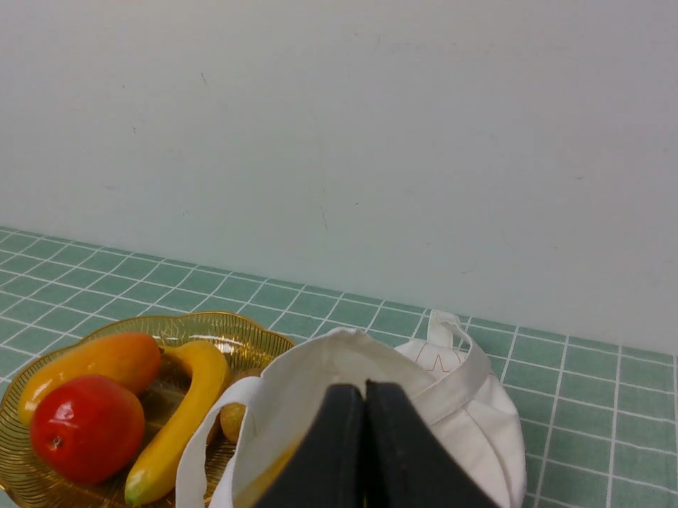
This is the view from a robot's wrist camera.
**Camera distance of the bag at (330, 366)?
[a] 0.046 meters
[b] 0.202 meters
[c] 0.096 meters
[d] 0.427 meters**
d

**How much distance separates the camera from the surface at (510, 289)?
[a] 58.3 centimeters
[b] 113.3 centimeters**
a

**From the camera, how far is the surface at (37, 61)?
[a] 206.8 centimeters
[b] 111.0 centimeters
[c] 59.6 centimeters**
c

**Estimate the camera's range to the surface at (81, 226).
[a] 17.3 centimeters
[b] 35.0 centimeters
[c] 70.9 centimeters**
c

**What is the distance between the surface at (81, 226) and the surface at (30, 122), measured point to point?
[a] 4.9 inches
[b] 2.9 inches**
a

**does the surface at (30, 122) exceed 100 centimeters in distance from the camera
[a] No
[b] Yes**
a

